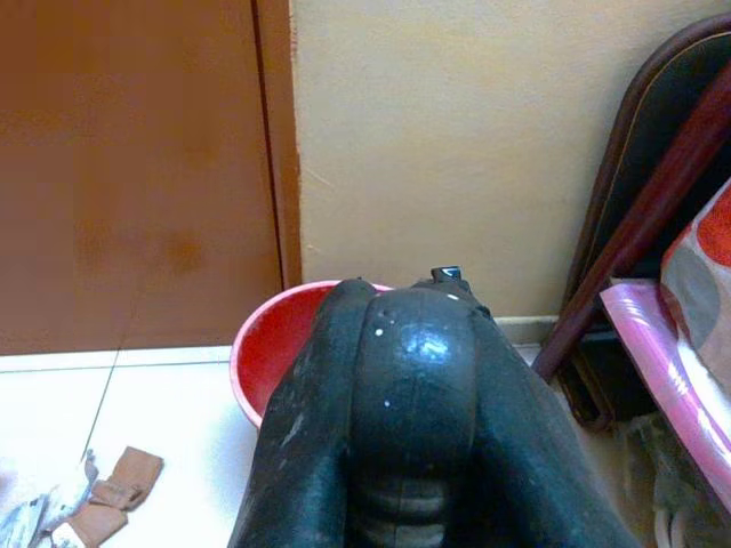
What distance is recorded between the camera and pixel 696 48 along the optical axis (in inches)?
20.47

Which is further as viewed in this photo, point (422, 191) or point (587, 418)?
point (587, 418)

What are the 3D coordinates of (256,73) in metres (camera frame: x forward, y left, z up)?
(0.538, 0.126, 0.223)

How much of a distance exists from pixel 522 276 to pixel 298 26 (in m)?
0.558

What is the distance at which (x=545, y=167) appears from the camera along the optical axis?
664mm

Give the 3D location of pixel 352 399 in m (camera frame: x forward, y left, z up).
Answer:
(0.060, 0.002, -0.017)

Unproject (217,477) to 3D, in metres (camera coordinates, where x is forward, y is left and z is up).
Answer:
(0.757, 0.241, -0.347)

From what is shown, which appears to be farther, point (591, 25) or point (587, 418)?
point (587, 418)

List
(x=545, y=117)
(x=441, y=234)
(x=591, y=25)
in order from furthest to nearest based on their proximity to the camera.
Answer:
(x=441, y=234) > (x=545, y=117) > (x=591, y=25)

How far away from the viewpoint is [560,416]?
65 millimetres

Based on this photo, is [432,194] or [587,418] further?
[587,418]

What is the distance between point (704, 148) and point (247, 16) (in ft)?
1.726

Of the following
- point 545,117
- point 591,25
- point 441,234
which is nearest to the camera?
point 591,25

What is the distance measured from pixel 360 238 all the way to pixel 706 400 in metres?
0.494

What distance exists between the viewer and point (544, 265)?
81.5 cm

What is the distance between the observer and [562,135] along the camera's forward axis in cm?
62.9

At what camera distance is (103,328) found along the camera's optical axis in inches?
33.69

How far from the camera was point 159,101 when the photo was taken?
0.553m

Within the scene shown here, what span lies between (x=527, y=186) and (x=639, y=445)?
49.9 cm

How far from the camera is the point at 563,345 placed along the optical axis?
2.659ft

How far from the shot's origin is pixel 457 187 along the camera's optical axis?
2.229 feet

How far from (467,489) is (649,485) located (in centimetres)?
89.3

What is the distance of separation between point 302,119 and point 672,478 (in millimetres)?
748
